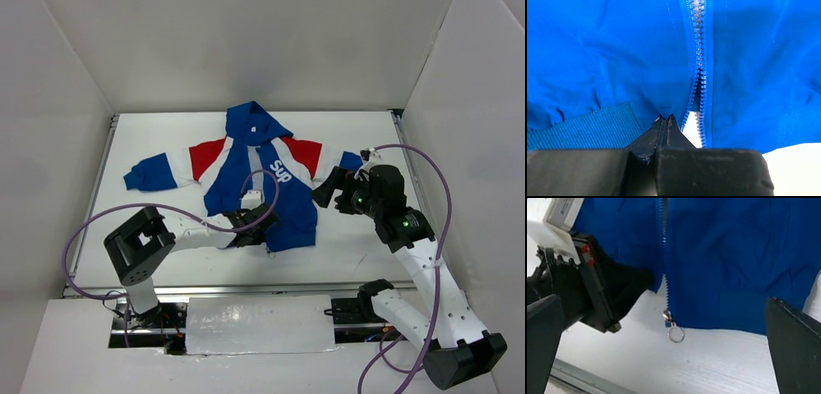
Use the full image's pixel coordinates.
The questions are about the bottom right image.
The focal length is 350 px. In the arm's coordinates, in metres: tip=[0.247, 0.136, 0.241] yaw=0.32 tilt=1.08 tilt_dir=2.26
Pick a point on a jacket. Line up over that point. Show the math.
Jacket: pixel (749, 208)
Spot straight below the gripper: (803, 298)
Error right in the picture: about -0.040 m
Error up in the picture: about 0.086 m
Picture right, in the arm's axes = (cos(yaw), sin(yaw)) = (cos(0.32), sin(0.32)) = (0.949, 0.315)
Picture up, in the arm's axes = (-sin(yaw), cos(yaw)) = (-0.315, 0.949)
Move = error right * picture right + error up * picture up = -0.040 * (0.949, 0.315) + 0.086 * (-0.315, 0.949) = (-0.065, 0.069) m
New position = tip + move = (0.247, 0.136) + (-0.065, 0.069) = (0.182, 0.205) m
Length of the move = sqrt((-0.065)^2 + 0.069^2) = 0.095 m
Lined up already (within 0.02 m)? 0.095 >= 0.02, so no
